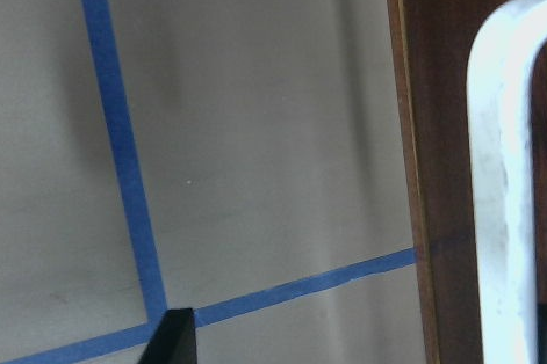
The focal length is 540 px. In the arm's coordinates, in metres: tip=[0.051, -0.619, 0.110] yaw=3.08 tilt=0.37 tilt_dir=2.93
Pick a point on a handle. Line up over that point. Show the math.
Handle: pixel (504, 193)
Going straight down, the gripper lands at: (255, 206)
Error right in the picture: about 0.022 m
Error up in the picture: about 0.045 m
Picture right, in the arm's axes = (cos(yaw), sin(yaw)) = (cos(3.08), sin(3.08)) = (-0.998, 0.062)
Picture up, in the arm's axes = (-sin(yaw), cos(yaw)) = (-0.062, -0.998)
Move = error right * picture right + error up * picture up = 0.022 * (-0.998, 0.062) + 0.045 * (-0.062, -0.998) = (-0.025, -0.044) m
Goal = tip + move = (0.051, -0.619) + (-0.025, -0.044) = (0.026, -0.663) m
Distance to move = sqrt((-0.025)^2 + (-0.044)^2) = 0.051 m
Lined up before the move (within 0.02 m)? 0.051 >= 0.02, so no
